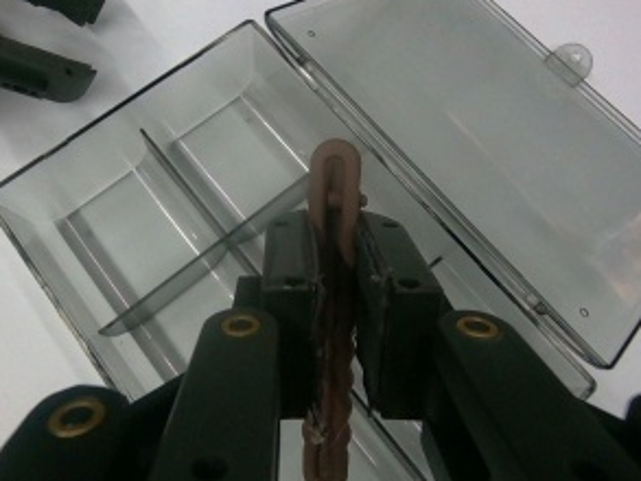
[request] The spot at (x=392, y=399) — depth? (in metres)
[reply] about 0.081 metres
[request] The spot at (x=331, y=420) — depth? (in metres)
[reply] about 0.102 metres
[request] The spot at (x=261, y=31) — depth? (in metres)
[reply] about 0.187 metres
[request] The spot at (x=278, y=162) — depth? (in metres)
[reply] about 0.219 metres
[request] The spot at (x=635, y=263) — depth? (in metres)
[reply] about 0.222 metres
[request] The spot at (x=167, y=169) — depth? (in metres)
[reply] about 0.202 metres
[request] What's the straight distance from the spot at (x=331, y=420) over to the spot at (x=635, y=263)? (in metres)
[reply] about 0.184 metres
